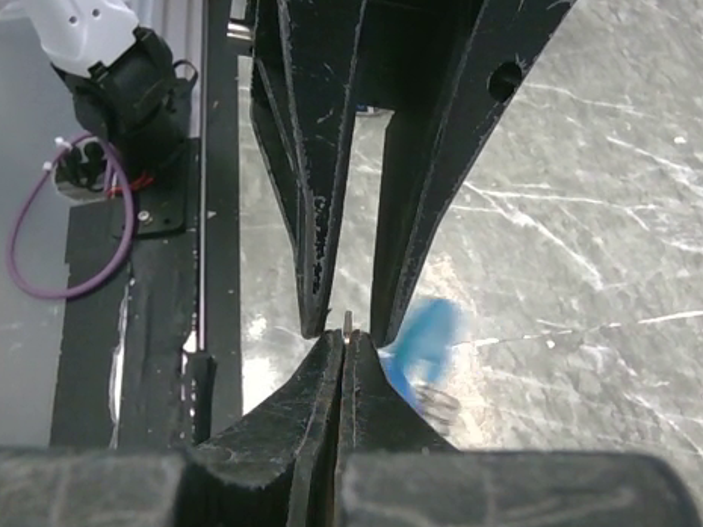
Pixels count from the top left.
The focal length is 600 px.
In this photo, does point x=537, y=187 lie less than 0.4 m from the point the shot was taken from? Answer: No
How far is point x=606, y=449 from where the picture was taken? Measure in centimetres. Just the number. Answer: 43.7
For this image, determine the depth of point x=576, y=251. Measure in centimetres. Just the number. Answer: 52.1
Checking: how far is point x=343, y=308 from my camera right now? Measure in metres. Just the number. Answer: 0.515
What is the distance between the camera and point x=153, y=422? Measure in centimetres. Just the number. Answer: 47.8
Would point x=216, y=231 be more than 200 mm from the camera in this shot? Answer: Yes
